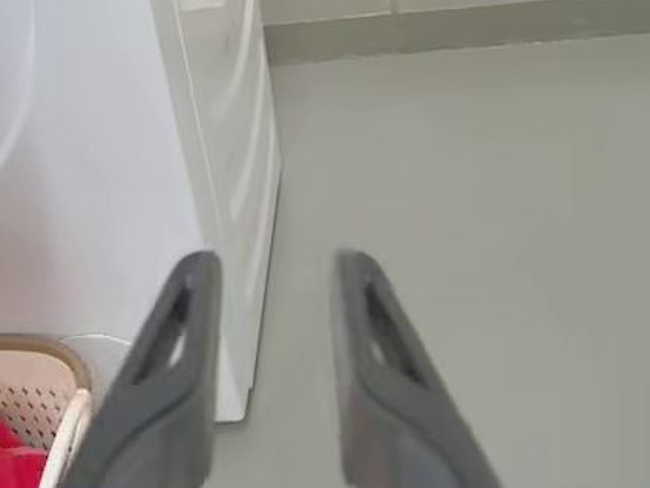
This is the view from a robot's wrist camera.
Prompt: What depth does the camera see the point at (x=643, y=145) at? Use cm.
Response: 107.0 cm

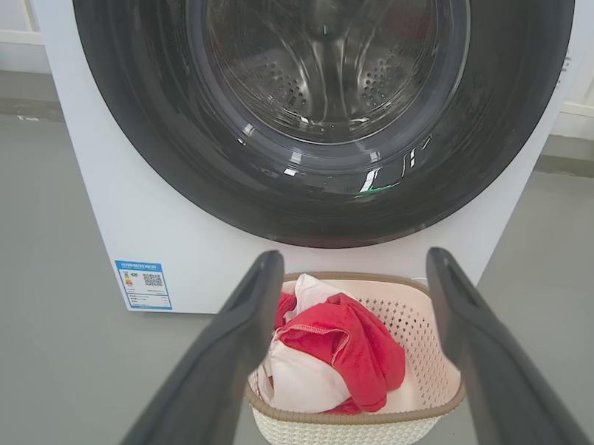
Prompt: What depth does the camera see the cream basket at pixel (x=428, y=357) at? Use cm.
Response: 56.1 cm

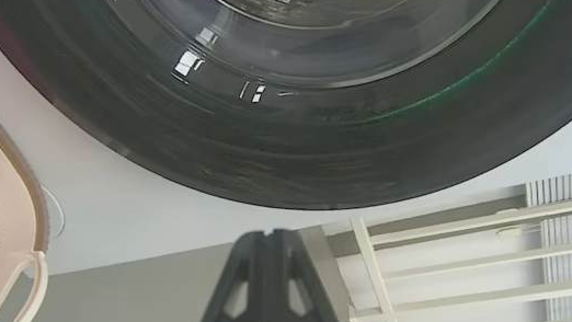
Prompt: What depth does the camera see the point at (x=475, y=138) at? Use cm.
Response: 41.9 cm

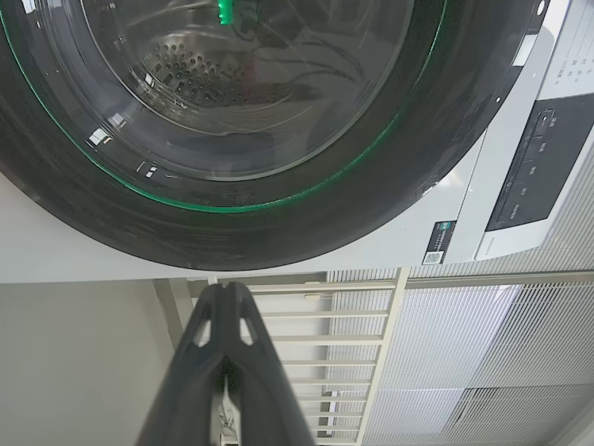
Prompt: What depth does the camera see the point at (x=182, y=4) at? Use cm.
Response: 37.2 cm

